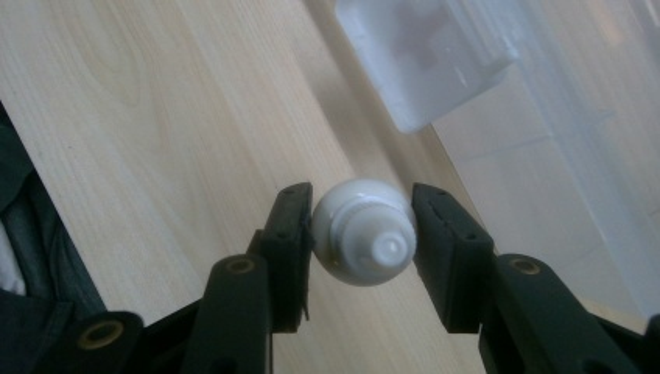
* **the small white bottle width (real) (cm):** 2.7
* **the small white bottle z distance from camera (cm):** 8.2
